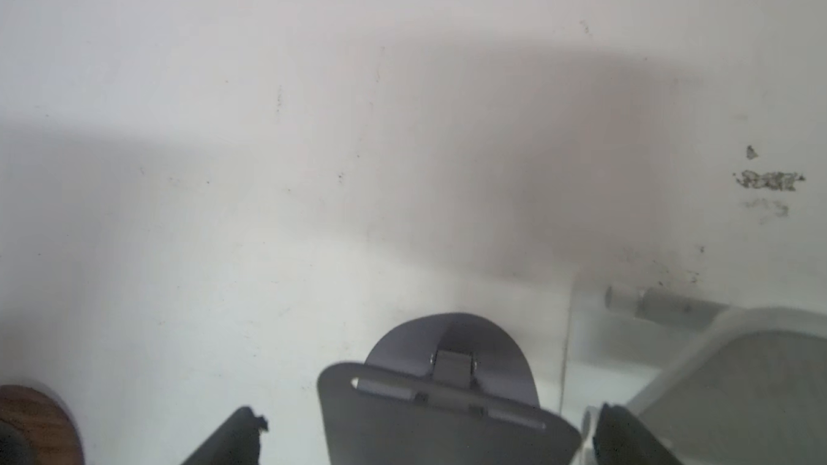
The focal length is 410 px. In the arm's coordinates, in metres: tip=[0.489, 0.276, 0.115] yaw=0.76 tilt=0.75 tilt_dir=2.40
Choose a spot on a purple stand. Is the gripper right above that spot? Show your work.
Purple stand: pixel (443, 461)
Where the gripper would land: (433, 428)
Offset right in the picture ≈ 0.002 m
Offset up in the picture ≈ -0.009 m
Picture right, in the arm's axes = (cos(yaw), sin(yaw)) = (cos(0.76), sin(0.76)) = (0.725, 0.689)
Picture up, in the arm's axes = (-sin(yaw), cos(yaw)) = (-0.689, 0.725)
Move = offset right × picture right + offset up × picture up = 0.002 × (0.725, 0.689) + (-0.009) × (-0.689, 0.725) = (0.008, -0.005) m
Goal = tip + move = (0.489, 0.276) + (0.008, -0.005) = (0.497, 0.271) m
Distance to move = √(0.008² + (-0.005)²) = 0.009 m
Lined up (within 0.02 m)? 0.009 < 0.02, so yes
